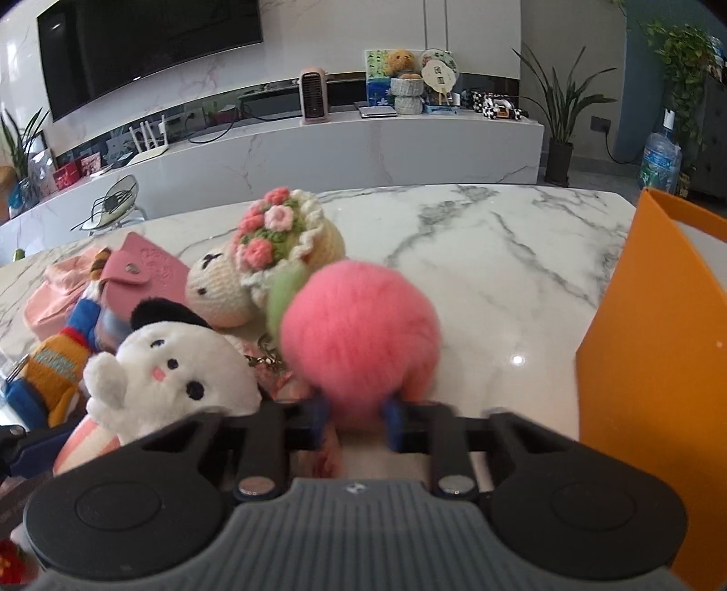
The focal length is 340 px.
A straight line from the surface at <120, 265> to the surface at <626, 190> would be 225 cm long.
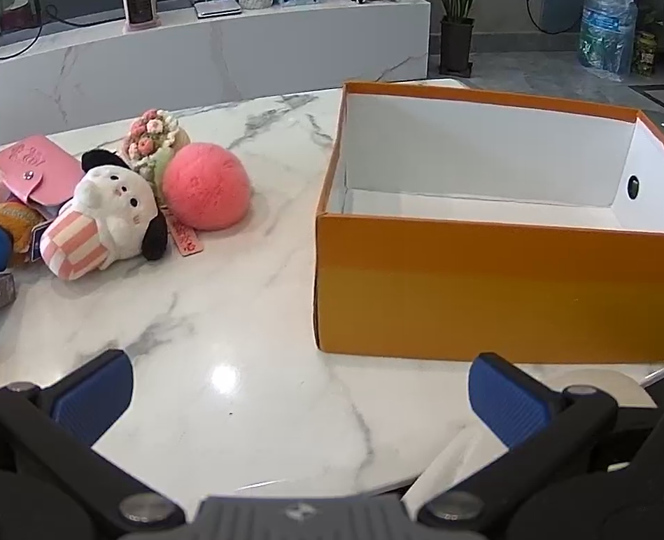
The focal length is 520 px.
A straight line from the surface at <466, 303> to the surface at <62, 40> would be 167 cm long.
